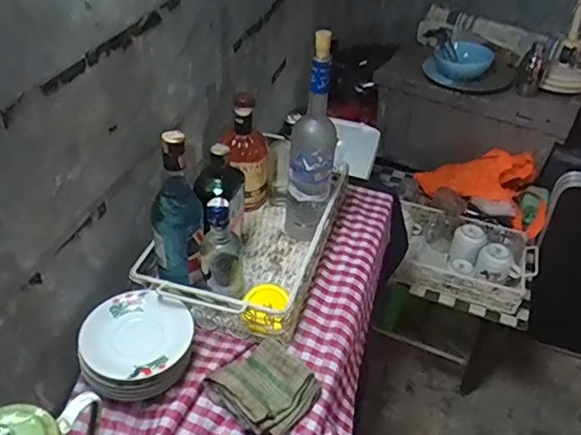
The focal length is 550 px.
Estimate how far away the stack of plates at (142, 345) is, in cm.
76.2
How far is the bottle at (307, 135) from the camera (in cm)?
90.5
